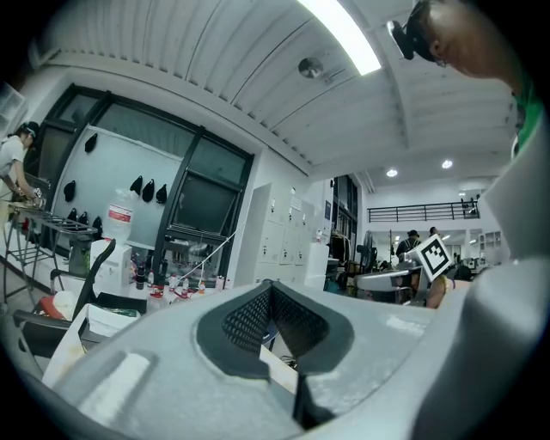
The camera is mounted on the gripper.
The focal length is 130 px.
Is point 174,270 farther from the camera than point 381,278, or is it the other way around? Answer in a sentence. Between point 174,270 and point 381,278, the more distant from the lens is point 174,270.
Is point 212,240 farther from the camera than point 357,237, or is it the other way around? Answer in a sentence. Between point 212,240 and point 357,237, the more distant from the lens is point 357,237.
Is point 338,181 farther from the camera than point 283,201, or is it the other way around? Answer in a sentence. Between point 338,181 and point 283,201, the more distant from the lens is point 338,181.
From where this photo was taken, how far away is point 334,220? Answer in a sentence. The distance between the lens and point 334,220 is 4.09m.
Based on this photo, what's the distance between point 174,270 and point 357,237? Answer in a sentence. The real-world distance between point 174,270 and point 357,237 is approximately 6.90m.
Estimate how far point 212,240 lies from point 381,278 in the physical scene. Answer in a sentence. A string stretched from point 381,278 to point 212,240 would measure 1.83m.
Point 283,201 from point 338,181, distance? Answer in a sentence. As the crow flies, point 283,201 to point 338,181 is 3.96m.
